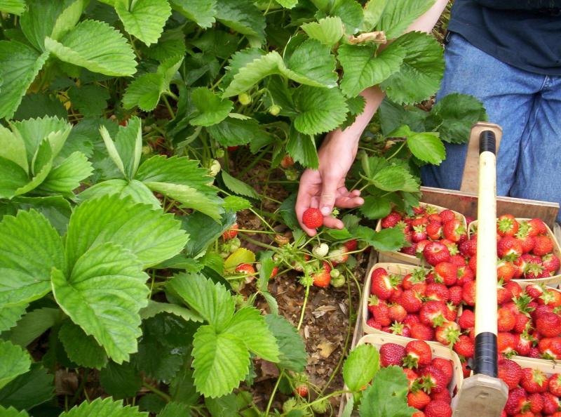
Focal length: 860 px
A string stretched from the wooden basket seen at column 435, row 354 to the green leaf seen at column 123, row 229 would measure 53.3 cm.
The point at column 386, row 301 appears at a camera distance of 116.1 cm.
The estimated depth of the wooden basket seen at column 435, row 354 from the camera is 109.3 cm.
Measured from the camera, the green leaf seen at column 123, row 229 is 70.5 cm away.
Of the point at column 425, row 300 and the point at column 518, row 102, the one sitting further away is the point at column 518, row 102.
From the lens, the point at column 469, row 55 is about 141.7 cm away.
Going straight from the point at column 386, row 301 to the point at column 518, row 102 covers 45.6 cm.
